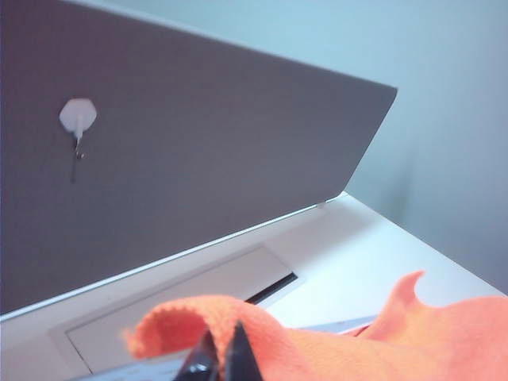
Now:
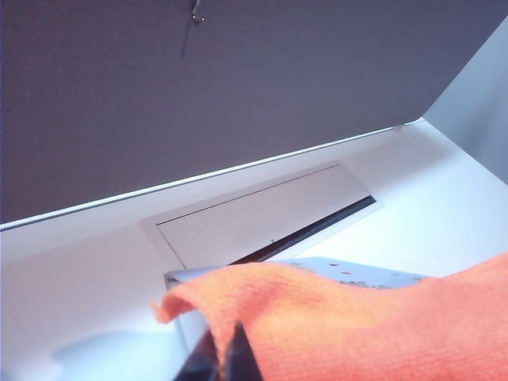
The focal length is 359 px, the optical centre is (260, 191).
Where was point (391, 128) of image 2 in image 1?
[315, 206]
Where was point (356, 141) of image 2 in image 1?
[281, 222]
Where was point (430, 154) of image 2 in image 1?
[353, 225]
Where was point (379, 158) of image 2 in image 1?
[303, 235]
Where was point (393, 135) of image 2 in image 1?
[317, 212]
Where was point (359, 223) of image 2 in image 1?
[281, 301]
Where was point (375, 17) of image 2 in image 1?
[258, 126]
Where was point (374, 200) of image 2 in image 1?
[296, 276]
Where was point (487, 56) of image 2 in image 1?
[394, 134]
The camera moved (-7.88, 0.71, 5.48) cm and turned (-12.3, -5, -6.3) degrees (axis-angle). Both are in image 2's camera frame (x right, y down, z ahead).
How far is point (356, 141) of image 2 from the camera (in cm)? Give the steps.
In image 1: (281, 222)
Lens distortion: small
Without the rotation = (281, 222) rotated by (12.3, 5, 6.3) degrees = (314, 149)
Parallax in x = 314 - 356 = -42 px
Pixels from centre = 314 - 260 = 54 px
Depth = (focal length · move right - pixels from centre · move ahead) / parallax = (359 · (-7.88) - 54 · 5.48) / (-42) = (-2828.92 - 295.92) / (-42) = -3124.84 / (-42) = 74.4 cm
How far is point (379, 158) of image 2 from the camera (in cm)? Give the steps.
In image 1: (303, 235)
Lens distortion: small
Without the rotation = (303, 235) rotated by (12.3, 5, 6.3) degrees = (334, 164)
Parallax in x = 334 - 379 = -45 px
Pixels from centre = 334 - 260 = 74 px
Depth = (focal length · move right - pixels from centre · move ahead) / parallax = (359 · (-7.88) - 74 · 5.48) / (-45) = (-2828.92 - 405.52) / (-45) = -3234.44 / (-45) = 71.9 cm
